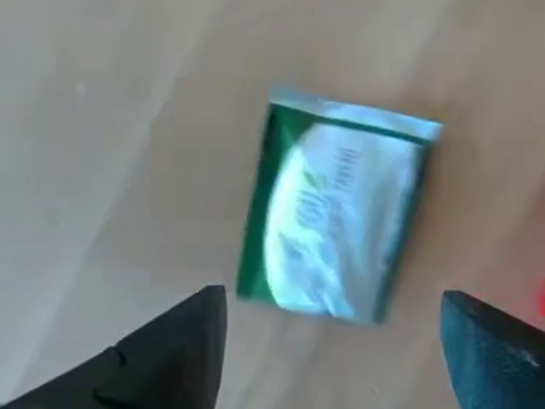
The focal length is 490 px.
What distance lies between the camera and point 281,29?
0.119 metres

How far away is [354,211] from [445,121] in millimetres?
32

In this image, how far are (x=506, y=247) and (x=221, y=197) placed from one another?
0.078 metres

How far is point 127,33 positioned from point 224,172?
1.58 inches

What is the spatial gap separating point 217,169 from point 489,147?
0.231 feet

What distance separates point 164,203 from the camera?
0.126 metres

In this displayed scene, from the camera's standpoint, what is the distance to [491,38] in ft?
0.392

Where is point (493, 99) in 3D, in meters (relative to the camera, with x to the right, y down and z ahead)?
(0.056, -0.027, 0.122)

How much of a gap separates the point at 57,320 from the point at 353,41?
105 mm

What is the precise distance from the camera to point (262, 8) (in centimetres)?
11.9

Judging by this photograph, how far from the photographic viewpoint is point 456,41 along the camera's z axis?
12.0 centimetres

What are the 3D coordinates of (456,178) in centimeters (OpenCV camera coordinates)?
(4.8, -0.7, 12.5)

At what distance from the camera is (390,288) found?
5.07 inches

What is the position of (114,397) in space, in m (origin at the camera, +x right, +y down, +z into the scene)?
(-0.020, 0.024, 0.060)

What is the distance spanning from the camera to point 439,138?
0.123 metres

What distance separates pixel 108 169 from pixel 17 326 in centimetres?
5.0

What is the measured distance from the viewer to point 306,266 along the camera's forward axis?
4.99 inches

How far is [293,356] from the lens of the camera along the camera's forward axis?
13.1 centimetres
